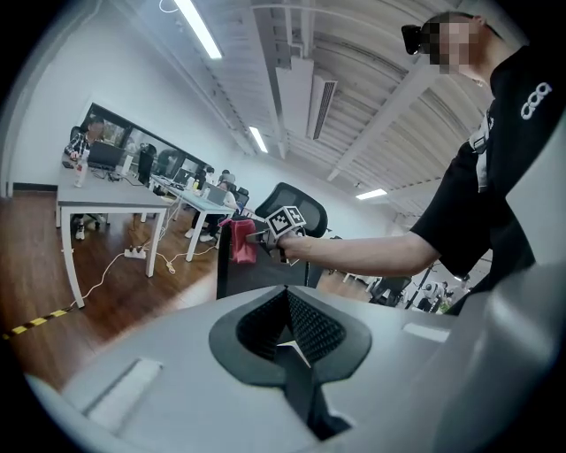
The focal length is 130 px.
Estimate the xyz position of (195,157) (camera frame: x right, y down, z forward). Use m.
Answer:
(-2.490, -1.815, 3.073)

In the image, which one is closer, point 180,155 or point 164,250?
point 164,250

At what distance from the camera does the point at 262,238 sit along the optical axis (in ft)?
1.316

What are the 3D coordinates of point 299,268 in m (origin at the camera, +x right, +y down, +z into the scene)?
(0.059, 0.190, 0.547)

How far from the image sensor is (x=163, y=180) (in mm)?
1439

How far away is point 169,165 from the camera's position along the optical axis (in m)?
2.503

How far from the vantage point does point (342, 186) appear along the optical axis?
13.421 ft

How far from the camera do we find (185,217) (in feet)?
8.367

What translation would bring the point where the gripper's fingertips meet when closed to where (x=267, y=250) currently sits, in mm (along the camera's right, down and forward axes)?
(-64, 32, 302)

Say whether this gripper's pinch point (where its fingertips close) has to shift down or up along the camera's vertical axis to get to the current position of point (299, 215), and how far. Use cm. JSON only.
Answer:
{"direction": "up", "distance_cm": 7.7}

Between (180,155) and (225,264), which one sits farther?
(180,155)

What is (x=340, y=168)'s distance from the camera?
10.945ft

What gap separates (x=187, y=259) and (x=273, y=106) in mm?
2775

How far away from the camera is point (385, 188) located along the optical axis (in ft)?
10.752

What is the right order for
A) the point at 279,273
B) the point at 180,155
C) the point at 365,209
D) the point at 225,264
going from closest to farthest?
the point at 225,264 → the point at 279,273 → the point at 180,155 → the point at 365,209

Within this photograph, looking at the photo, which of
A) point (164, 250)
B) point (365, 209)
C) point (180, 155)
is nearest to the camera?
point (164, 250)

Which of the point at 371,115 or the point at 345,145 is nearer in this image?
the point at 371,115

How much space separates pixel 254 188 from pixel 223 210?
275.0 centimetres

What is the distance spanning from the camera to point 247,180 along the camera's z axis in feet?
14.081

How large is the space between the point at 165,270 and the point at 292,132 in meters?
3.632

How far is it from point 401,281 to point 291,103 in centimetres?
338.5

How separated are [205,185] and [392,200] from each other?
447.8 centimetres

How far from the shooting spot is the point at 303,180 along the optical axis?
13.653ft

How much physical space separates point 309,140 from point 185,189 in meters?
2.923

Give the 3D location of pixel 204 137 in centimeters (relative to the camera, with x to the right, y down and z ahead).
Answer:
(-214.9, -230.0, 289.9)

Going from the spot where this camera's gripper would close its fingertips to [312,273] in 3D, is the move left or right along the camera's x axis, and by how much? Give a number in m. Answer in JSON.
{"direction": "right", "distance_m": 0.116}

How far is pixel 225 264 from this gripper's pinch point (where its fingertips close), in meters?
0.364
